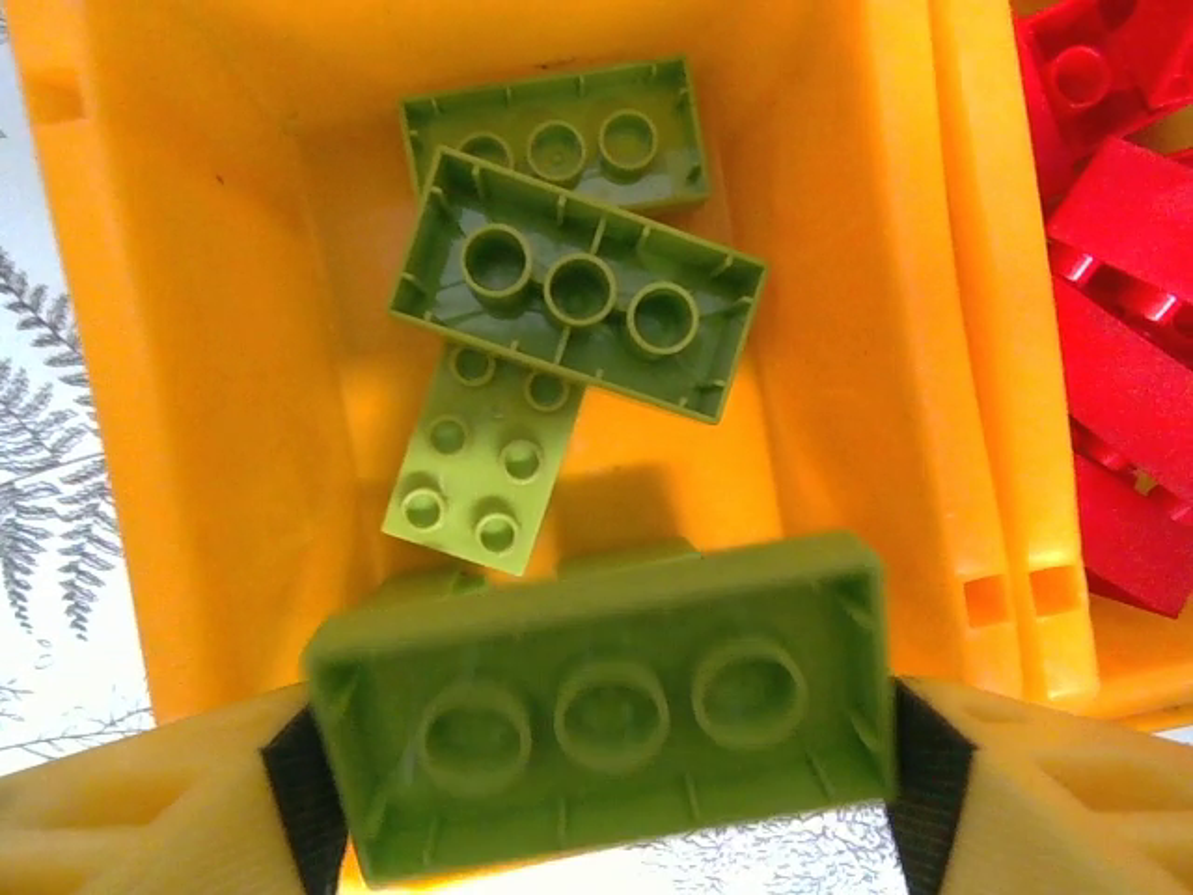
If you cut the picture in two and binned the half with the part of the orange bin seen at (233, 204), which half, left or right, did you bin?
Left.
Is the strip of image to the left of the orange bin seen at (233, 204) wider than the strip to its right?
No.
